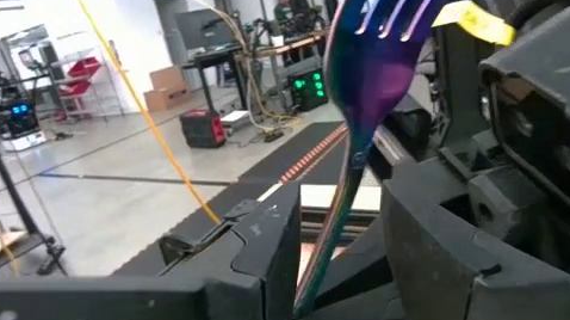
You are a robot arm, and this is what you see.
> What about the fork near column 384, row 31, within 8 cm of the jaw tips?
Yep.
